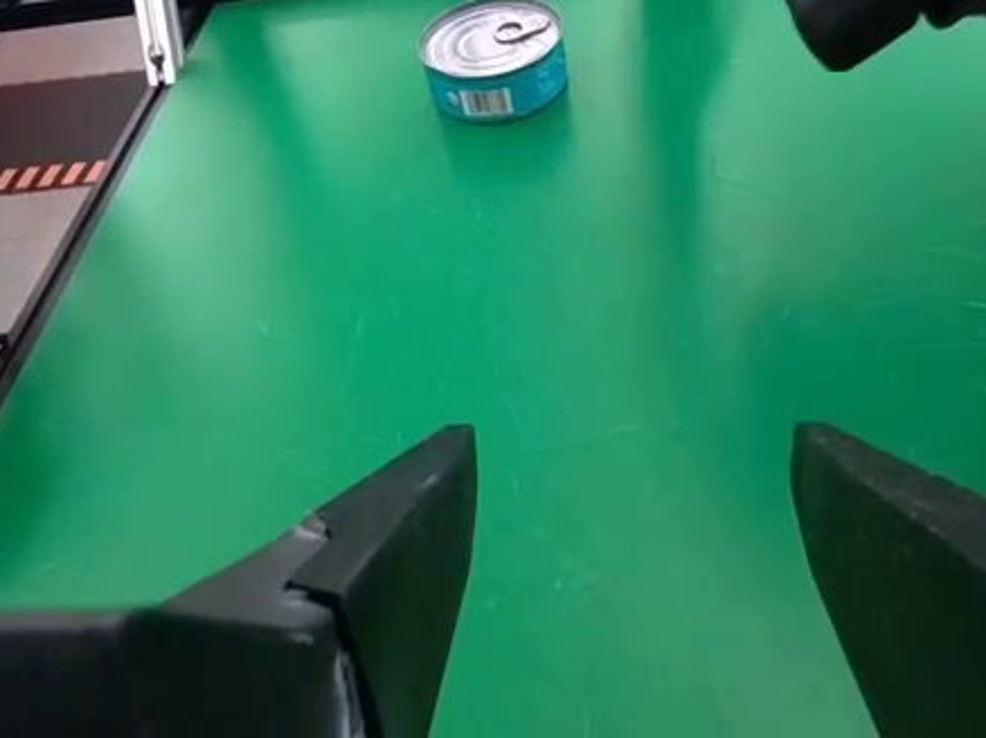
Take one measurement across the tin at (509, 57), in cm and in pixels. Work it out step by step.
Real size ≈ 7.8 cm
Endpoints: (426, 68), (564, 50)
Size in the image = sqrt((564 - 426)^2 + (68 - 50)^2) = 139 px
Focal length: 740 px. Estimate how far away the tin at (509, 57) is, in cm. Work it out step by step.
Distance = focal length * real size / size in the image = 740 * 7.8 / 139 = 41.5 cm
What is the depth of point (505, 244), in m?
0.363
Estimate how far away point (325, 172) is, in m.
0.416
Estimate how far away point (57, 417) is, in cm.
33.0
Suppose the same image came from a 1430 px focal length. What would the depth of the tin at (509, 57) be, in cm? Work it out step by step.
Distance = focal length * real size / size in the image = 1430 * 7.8 / 139 = 80.2 cm
